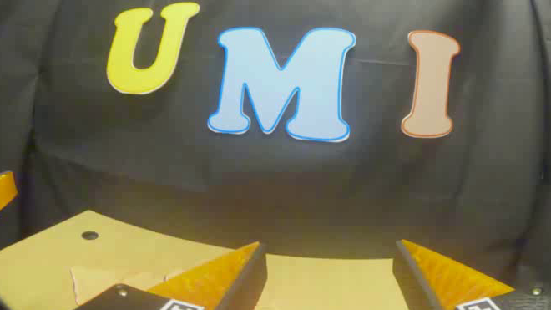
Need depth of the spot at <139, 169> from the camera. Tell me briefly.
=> The camera sees the spot at <139, 169> at a depth of 28 in.
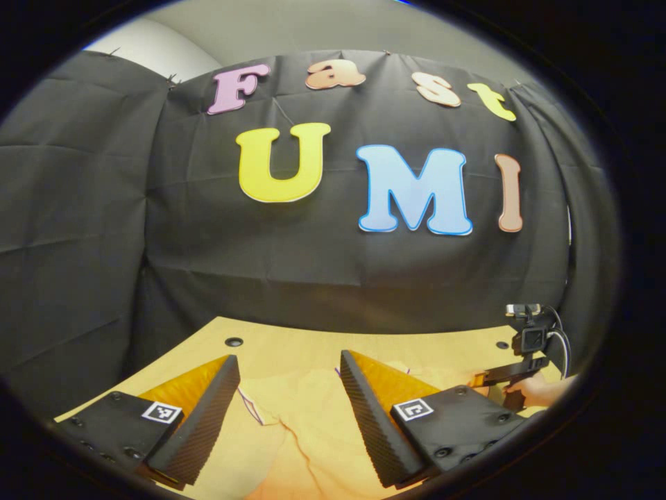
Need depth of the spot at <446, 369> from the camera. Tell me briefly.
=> The camera sees the spot at <446, 369> at a depth of 19 in.
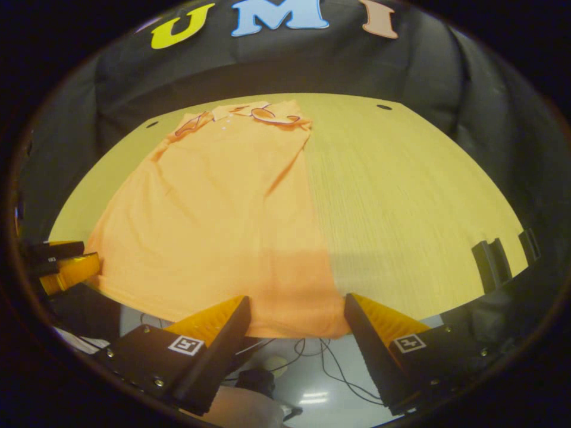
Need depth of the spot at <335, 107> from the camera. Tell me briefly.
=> The camera sees the spot at <335, 107> at a depth of 18 in.
